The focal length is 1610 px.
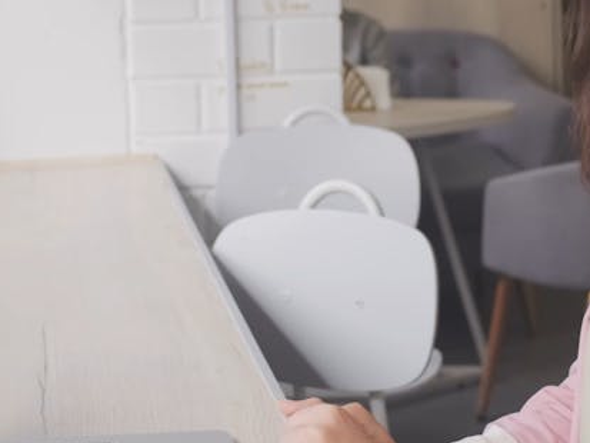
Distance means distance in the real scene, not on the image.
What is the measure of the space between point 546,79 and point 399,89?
569 millimetres

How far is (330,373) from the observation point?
2.12 meters

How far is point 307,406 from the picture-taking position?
4.53 ft

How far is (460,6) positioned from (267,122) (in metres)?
3.07

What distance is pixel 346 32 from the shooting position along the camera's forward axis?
16.9 ft

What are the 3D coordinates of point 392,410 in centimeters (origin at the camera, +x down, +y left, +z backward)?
(47, -24, -401)

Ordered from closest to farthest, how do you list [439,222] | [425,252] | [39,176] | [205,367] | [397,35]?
[205,367]
[425,252]
[39,176]
[439,222]
[397,35]

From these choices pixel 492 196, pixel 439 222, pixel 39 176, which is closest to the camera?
pixel 39 176

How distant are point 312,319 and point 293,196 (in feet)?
2.47

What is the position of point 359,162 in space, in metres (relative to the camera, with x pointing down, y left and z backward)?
(-0.10, -0.11, -2.84)

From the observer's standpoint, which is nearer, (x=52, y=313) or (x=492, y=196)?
(x=52, y=313)

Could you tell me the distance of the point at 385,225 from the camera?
2.10 m

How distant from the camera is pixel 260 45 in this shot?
9.99 feet

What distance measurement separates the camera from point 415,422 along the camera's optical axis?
391 cm

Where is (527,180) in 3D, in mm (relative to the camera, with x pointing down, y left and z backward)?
(-95, -543, -3750)

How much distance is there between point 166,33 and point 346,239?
1027 mm

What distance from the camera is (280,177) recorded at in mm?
2864

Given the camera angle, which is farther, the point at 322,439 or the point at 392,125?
the point at 392,125

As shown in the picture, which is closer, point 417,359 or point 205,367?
point 205,367

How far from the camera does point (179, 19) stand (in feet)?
9.87

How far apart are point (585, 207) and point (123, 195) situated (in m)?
1.37

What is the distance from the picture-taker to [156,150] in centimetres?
305

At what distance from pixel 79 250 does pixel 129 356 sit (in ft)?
1.96
